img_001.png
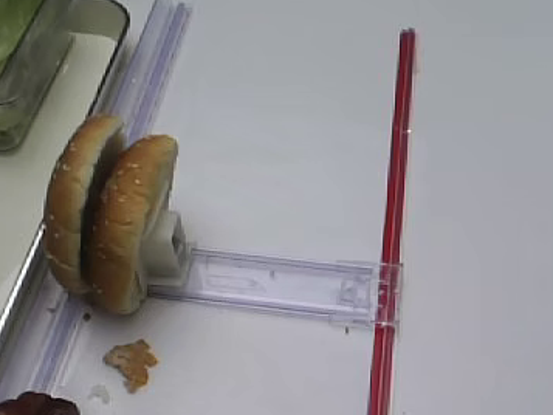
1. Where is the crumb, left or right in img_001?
Left
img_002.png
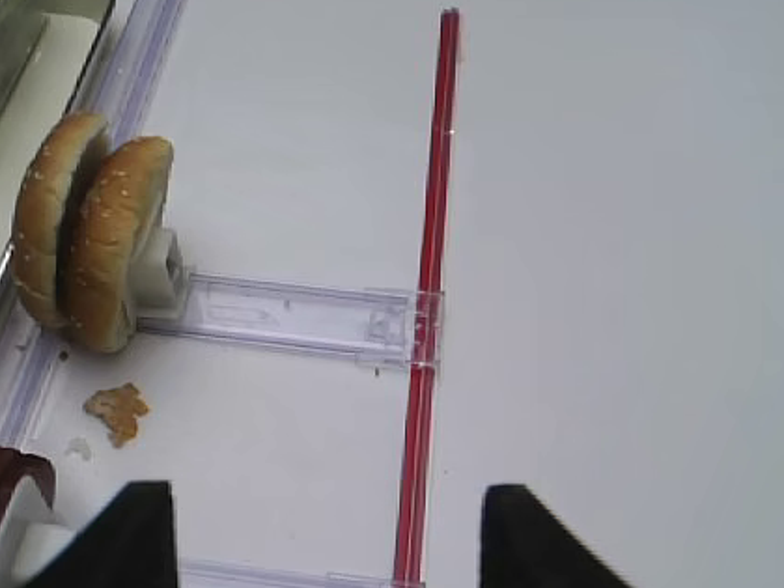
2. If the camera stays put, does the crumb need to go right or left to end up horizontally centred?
Right
